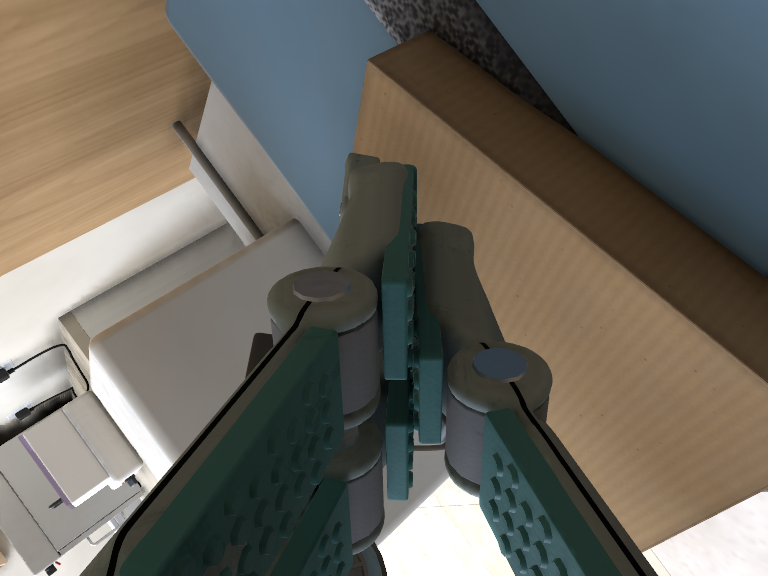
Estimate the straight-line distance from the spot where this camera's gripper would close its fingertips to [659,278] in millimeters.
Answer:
247

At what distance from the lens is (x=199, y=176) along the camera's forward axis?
1.074m

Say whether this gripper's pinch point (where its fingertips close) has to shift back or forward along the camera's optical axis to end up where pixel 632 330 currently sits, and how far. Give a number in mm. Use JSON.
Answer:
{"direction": "forward", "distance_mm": 228}

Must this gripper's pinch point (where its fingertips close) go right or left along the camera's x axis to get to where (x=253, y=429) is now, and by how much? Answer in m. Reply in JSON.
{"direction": "left", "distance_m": 0.019}

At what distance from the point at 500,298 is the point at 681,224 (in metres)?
0.116

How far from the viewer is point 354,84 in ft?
1.708

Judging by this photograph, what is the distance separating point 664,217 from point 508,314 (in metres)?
0.113

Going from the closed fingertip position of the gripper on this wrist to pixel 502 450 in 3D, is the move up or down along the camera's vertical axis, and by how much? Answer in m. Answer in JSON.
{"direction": "down", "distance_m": 0.019}

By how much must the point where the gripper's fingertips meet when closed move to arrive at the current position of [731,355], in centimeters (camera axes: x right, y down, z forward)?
(16.0, 3.0, 18.9)

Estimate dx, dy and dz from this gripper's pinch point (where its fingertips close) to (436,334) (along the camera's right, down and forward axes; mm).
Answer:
(3, 5, -28)

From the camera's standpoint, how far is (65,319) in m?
1.512

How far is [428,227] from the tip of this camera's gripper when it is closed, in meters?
0.015

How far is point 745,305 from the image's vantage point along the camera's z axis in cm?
33.9

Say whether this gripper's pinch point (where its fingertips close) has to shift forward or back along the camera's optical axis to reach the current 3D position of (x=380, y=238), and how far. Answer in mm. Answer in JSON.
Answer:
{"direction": "back", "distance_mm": 29}

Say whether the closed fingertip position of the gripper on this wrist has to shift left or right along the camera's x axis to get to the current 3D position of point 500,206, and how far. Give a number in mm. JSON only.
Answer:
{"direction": "right", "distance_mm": 61}

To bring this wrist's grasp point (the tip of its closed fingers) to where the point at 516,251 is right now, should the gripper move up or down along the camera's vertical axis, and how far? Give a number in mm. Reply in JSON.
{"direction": "up", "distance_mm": 23}

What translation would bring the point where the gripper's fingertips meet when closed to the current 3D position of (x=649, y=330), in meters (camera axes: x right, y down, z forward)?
(0.133, 0.020, 0.219)

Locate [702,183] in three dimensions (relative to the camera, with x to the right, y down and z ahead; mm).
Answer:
(166, -54, 351)

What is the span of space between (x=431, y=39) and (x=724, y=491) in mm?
316

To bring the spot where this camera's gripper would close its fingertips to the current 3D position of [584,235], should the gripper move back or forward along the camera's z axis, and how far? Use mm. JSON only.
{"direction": "forward", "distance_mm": 218}
